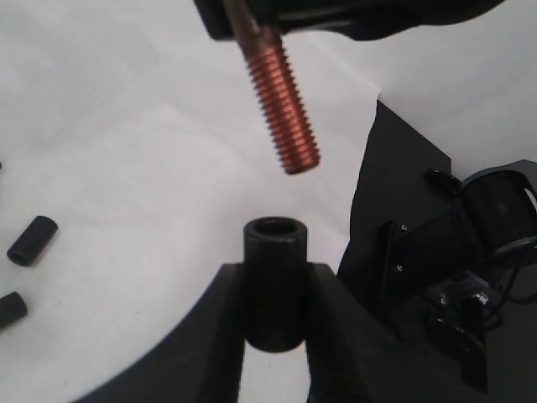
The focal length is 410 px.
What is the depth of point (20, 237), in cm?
29.0
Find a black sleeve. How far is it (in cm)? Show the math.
Position in the image: (273, 253)
Endpoints: (275, 217), (275, 352)
Span in the image = 352 - 217 = 135 px
Actual span: about 3.6 cm
Distance from the camera = focal length * actual span / span in the image = 410 * 3.6 / 135 = 10.9 cm
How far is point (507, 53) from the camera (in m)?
0.602
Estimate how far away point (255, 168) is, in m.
0.467
